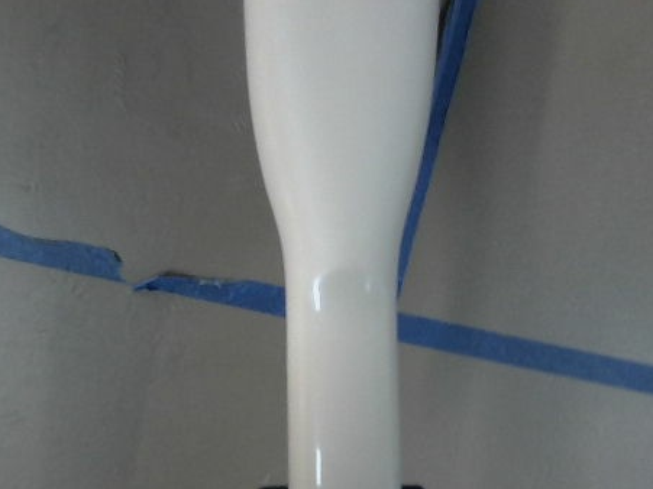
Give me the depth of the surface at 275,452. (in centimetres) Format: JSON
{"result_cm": 22.3}

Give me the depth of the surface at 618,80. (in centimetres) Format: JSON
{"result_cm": 20.7}

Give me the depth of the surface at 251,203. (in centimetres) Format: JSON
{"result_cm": 20.8}

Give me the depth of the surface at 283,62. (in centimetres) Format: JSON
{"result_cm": 13.2}

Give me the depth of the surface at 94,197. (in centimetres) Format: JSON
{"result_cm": 20.5}

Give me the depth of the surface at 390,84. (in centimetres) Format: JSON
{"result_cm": 13.2}

